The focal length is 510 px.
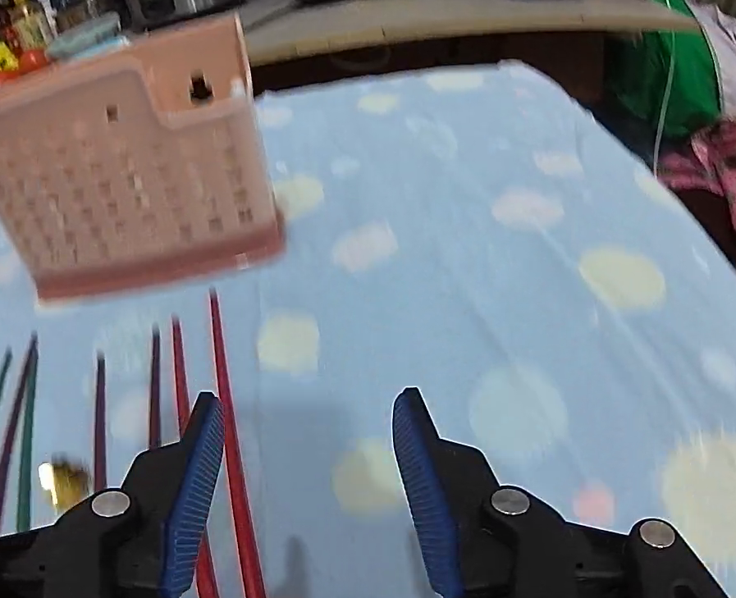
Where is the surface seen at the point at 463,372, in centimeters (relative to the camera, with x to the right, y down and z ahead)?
(4.6, 3.5, 23.9)

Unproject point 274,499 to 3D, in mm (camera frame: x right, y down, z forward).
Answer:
(-38, 86, 203)

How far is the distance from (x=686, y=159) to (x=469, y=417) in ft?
2.71

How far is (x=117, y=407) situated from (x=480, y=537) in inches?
8.89

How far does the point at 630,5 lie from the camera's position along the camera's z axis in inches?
24.76

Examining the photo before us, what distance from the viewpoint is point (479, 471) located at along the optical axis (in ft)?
0.30

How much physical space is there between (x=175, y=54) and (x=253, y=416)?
0.721 feet

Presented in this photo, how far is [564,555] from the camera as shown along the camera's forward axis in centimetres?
6.7

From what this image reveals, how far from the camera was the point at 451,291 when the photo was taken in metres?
0.28

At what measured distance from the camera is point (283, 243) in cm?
32.6

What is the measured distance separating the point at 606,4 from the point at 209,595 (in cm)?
85.8

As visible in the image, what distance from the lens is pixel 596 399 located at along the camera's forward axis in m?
0.22

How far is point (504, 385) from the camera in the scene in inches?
9.07

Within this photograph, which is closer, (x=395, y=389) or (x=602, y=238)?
(x=395, y=389)

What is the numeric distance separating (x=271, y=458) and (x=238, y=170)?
0.527 feet

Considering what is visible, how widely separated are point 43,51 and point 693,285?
1.09 meters

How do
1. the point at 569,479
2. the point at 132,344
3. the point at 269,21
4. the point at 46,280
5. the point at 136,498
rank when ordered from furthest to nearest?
1. the point at 269,21
2. the point at 46,280
3. the point at 132,344
4. the point at 569,479
5. the point at 136,498

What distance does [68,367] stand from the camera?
0.27 metres

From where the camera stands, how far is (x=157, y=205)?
0.907 feet

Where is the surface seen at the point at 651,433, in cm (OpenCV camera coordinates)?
(13.1, 6.1, 20.1)

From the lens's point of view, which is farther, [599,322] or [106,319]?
[106,319]

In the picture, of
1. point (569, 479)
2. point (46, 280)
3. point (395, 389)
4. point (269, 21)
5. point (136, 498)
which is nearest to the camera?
point (136, 498)

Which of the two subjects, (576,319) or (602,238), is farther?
(602,238)
